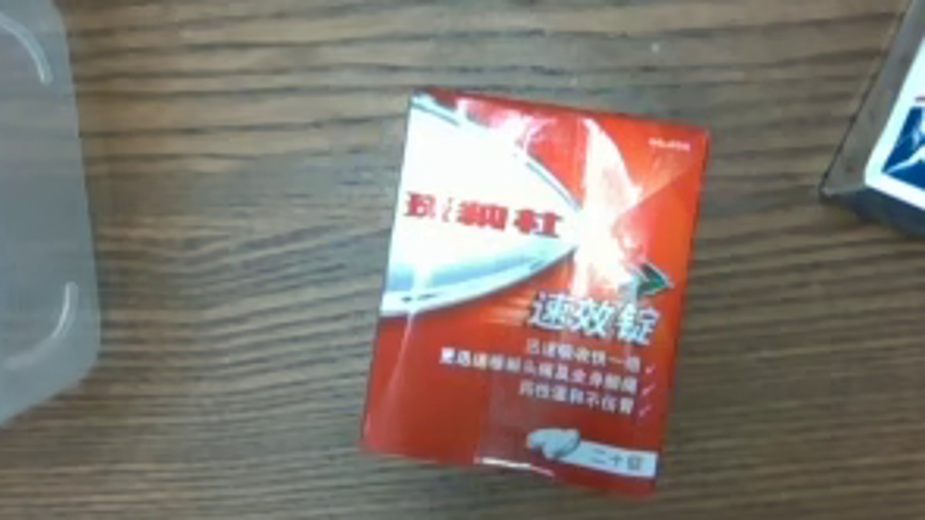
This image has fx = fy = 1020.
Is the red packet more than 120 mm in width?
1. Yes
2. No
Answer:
2
